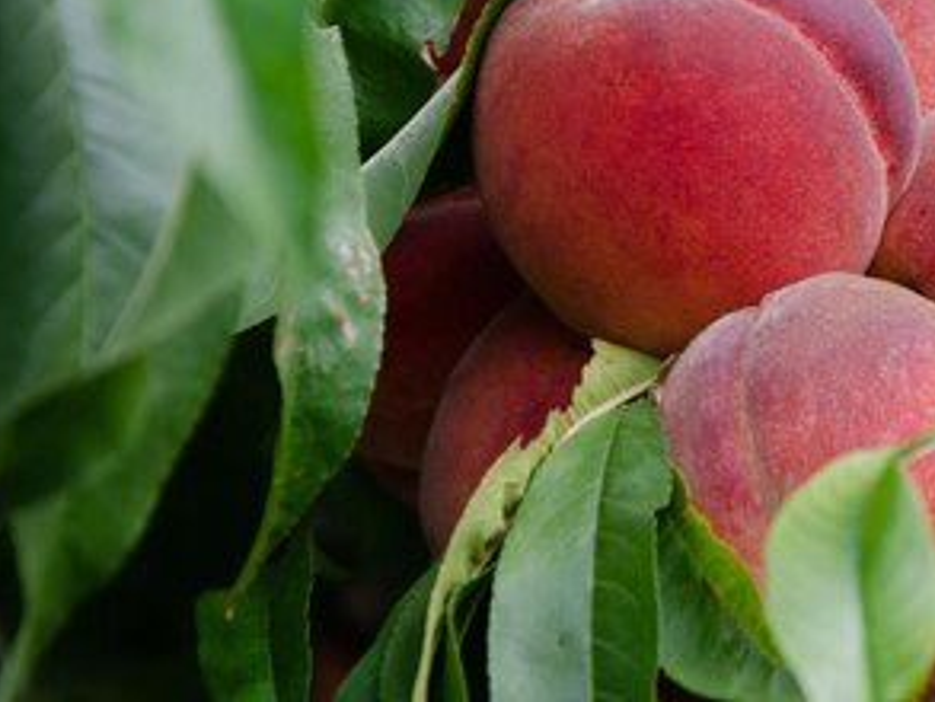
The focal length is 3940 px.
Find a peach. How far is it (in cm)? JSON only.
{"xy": [690, 126], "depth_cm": 57.7}
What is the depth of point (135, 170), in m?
0.495
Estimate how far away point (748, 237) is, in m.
0.579
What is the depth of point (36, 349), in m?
0.487
